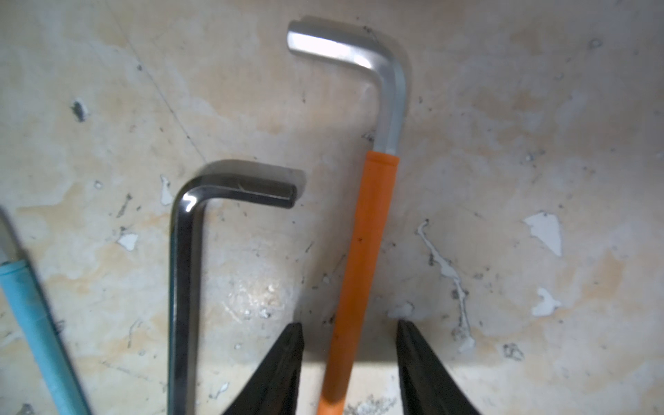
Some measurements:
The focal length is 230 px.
horizontal and vertical gripper correction for the orange-sleeved hex key near (316, 40): Left: 0.008 meters, up: 0.098 meters.
the orange-sleeved hex key near (316, 40) approach depth from the gripper tips: 0.023 meters.
